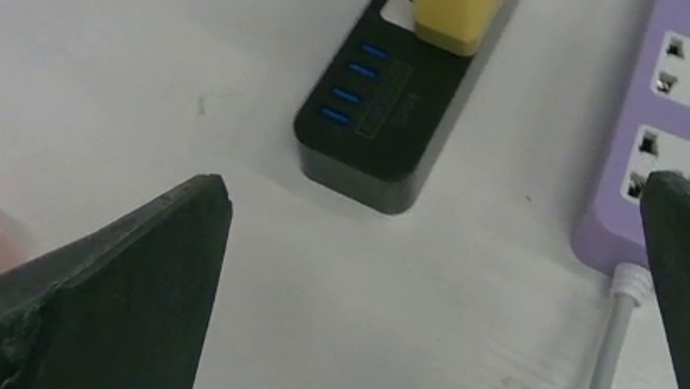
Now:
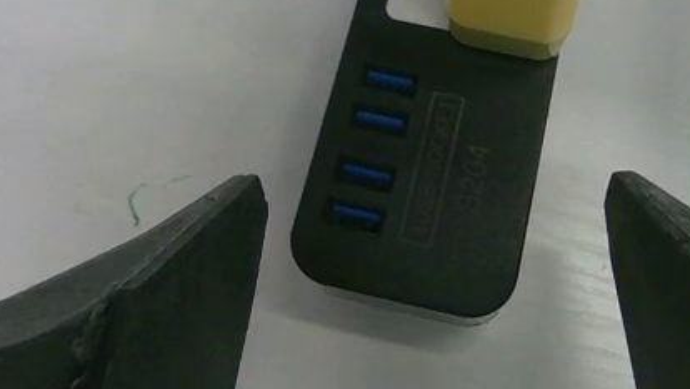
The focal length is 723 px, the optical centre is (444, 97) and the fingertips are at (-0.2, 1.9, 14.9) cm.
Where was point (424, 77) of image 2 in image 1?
[393, 53]
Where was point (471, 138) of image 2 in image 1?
[411, 89]
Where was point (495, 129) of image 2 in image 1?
[426, 88]
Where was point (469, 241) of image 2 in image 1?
[396, 140]
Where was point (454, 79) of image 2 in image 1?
[409, 57]
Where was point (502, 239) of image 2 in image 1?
[414, 142]
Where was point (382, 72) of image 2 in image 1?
[370, 46]
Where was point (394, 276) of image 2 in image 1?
[348, 149]
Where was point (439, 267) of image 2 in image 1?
[374, 150]
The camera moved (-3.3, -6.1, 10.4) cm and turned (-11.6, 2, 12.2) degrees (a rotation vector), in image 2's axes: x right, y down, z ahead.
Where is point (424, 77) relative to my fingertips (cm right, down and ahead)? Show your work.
Match in image 1: (393, 53)
Lens distortion: small
Corrected for the turn = (393, 53) rotated by (11.6, -2, -12.2) degrees = (341, -82)
Disparity in y = -82 − 77 = -159 px
Pixels from centre = -82 − 97 = -179 px
Depth = (focal length × move down − pixels from centre × move ahead) / disparity = (723 × (-6.1) − (-179) × 10.4) / (-159) = (-4410.3 − (-1861.6)) / (-159) = -2548.7 / (-159) = 16.0 cm
Right of the camera = (x − centre x) × depth / focal length = (424 − 444) × 16.0 / 723 = -0.4 cm
Down from the camera = (y − centre y) × depth / focal length = (77 − 97) × 16.0 / 723 = -0.4 cm
Offset = (right, down, depth) − fingertips = (-0.4, -0.4, 16.0) − (-0.2, 1.9, 14.9) = (-0.2, -2.3, 1.1) cm
Would the fingertips close on that exact spot? no
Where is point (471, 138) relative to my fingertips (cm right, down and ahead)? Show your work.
Match in image 1: (411, 89)
Lens distortion: small
Corrected for the turn = (411, 89) rotated by (11.6, -2, -12.2) degrees = (368, -49)
Disparity in y = -49 − 138 = -187 px
Pixels from centre = -49 − 97 = -146 px
Depth = (focal length × move down − pixels from centre × move ahead) / disparity = (723 × (-6.1) − (-146) × 10.4) / (-187) = (-4410.3 − (-1518.4)) / (-187) = -2891.9 / (-187) = 15.5 cm
Right of the camera = (x − centre x) × depth / focal length = (471 − 444) × 15.5 / 723 = 0.6 cm
Down from the camera = (y − centre y) × depth / focal length = (138 − 97) × 15.5 / 723 = 0.9 cm
Offset = (right, down, depth) − fingertips = (0.6, 0.9, 15.5) − (-0.2, 1.9, 14.9) = (0.8, -1.0, 0.6) cm
Would the fingertips close on that exact spot? maybe
